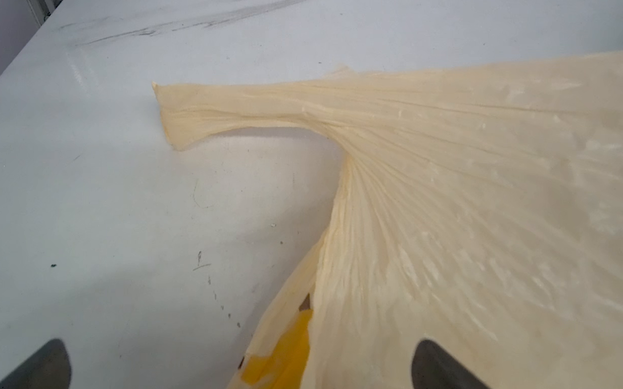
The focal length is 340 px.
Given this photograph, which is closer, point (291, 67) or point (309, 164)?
point (309, 164)

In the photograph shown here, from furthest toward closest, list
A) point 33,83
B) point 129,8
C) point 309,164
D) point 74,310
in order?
1. point 129,8
2. point 33,83
3. point 309,164
4. point 74,310

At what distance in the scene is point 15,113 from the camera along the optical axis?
0.738 feet

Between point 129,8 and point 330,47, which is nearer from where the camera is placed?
point 330,47

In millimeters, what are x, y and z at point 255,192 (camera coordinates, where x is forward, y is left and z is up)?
(203, 35, 1)

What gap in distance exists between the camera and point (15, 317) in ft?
0.482

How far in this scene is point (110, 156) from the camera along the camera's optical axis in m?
0.208

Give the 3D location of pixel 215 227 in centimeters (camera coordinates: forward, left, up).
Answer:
(18.7, 5.5, -1.7)

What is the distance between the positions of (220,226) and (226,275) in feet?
0.091

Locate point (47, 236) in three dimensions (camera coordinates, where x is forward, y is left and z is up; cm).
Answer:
(17.1, 15.0, -2.3)

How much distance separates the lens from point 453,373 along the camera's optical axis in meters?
0.090

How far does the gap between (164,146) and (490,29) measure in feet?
0.978

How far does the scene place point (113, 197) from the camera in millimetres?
191

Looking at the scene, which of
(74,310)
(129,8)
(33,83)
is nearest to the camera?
(74,310)

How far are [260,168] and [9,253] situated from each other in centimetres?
15.1

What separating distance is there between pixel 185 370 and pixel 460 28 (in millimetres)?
336

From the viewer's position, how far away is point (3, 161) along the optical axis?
198 mm

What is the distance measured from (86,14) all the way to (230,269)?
0.334 meters

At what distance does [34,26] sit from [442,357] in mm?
475

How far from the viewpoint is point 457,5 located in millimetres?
353

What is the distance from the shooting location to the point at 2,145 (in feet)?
0.676

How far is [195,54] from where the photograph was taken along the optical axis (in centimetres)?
28.3
